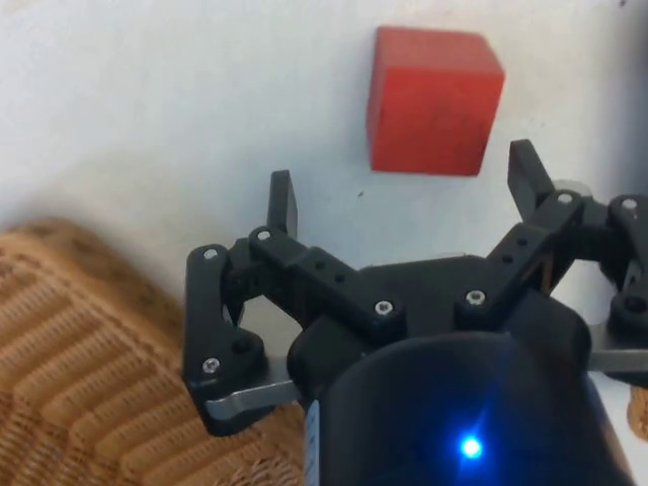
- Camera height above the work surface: 29.0 centimeters
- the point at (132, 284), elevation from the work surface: 1.7 centimeters
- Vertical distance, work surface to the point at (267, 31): 0.0 centimeters
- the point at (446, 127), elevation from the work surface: 5.0 centimeters
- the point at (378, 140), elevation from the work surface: 4.9 centimeters
